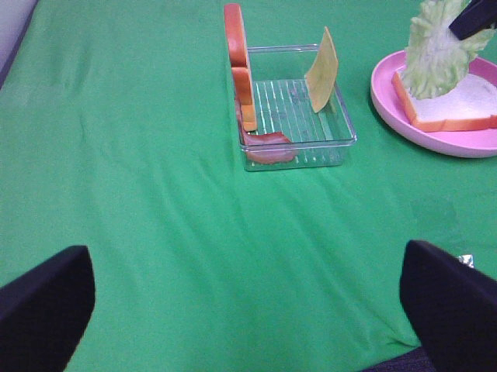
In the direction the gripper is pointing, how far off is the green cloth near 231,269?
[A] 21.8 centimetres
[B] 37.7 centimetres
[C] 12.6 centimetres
A
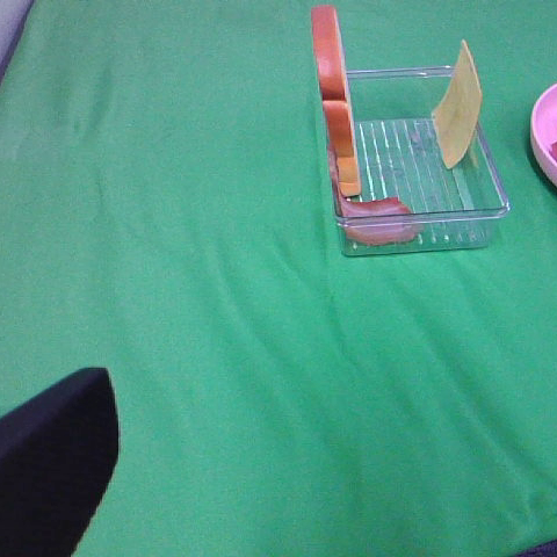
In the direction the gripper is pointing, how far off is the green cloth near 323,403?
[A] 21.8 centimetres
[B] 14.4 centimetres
A
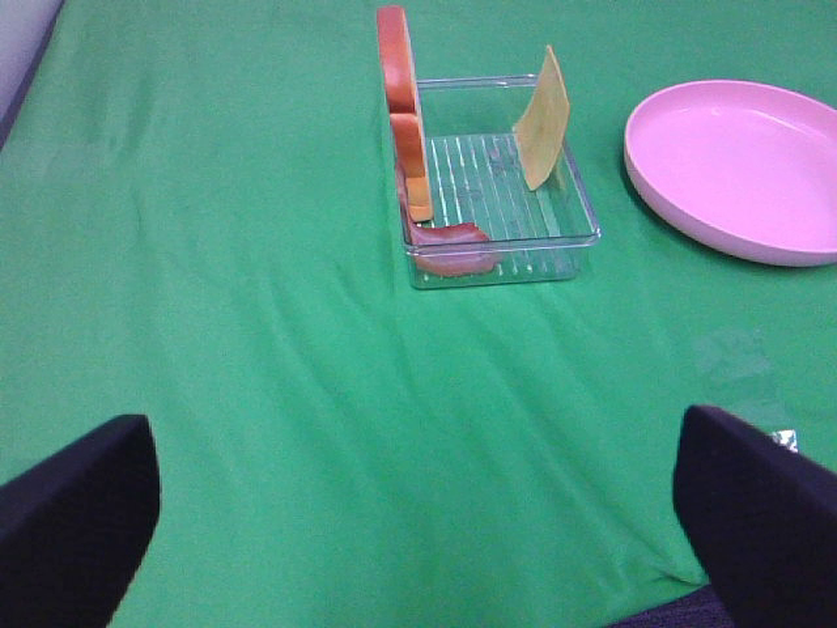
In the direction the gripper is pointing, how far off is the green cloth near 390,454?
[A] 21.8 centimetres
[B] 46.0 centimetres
A
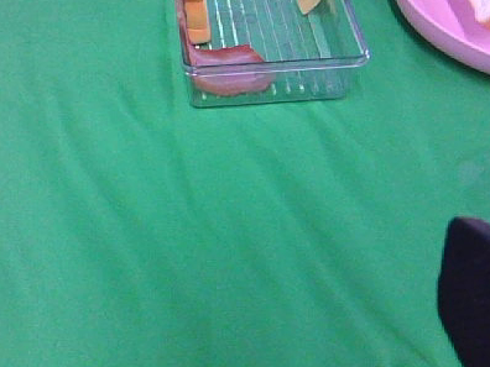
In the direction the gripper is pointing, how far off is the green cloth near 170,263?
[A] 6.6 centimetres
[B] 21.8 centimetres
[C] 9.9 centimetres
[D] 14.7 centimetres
B
